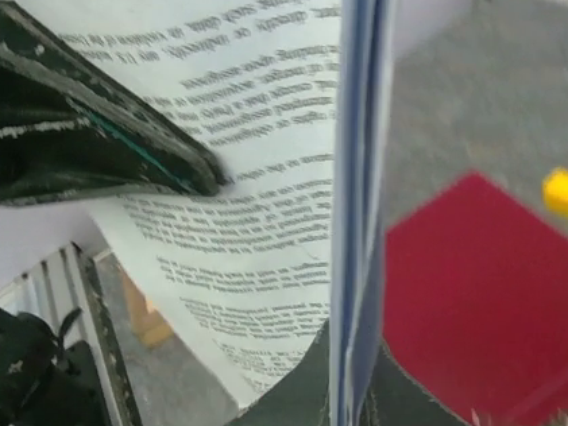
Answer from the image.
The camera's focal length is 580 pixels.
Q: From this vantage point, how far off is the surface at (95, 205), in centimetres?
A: Roughly 20.0 centimetres from the viewpoint.
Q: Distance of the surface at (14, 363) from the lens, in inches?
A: The depth is 19.9 inches.
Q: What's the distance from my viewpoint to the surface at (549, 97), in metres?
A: 0.629 metres or so.
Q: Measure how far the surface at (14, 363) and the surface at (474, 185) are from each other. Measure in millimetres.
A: Close to 454 millimetres.
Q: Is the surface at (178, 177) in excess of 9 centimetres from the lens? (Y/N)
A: Y
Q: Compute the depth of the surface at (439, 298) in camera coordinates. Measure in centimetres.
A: The camera is 50.3 centimetres from the surface at (439, 298).
